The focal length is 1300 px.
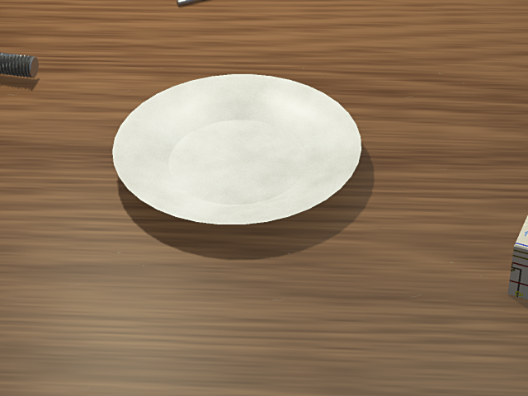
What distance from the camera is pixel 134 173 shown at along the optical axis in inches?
32.50

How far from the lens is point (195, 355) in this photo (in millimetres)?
722

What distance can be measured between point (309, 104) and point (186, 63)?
11.6 cm

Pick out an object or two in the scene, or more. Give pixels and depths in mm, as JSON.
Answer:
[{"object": "plate", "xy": [237, 149], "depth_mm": 860}]

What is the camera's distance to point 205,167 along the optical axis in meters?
0.85

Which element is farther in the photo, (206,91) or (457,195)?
(206,91)

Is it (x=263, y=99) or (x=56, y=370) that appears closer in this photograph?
(x=56, y=370)

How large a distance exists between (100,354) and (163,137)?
0.630 feet

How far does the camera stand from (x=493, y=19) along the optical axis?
98.6 cm

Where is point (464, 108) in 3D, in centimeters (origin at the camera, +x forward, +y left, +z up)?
(89.8, -13.8, 6.2)

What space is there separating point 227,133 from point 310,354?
0.21 m

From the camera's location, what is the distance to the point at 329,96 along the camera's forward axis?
0.91m

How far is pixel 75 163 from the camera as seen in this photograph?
0.86 metres

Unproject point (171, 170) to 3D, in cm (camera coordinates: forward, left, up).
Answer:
(84.5, 6.0, 1.8)

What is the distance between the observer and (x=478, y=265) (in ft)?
2.54

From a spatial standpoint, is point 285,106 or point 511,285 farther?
point 285,106

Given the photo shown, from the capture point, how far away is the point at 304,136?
0.87m

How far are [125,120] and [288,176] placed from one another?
0.12 meters
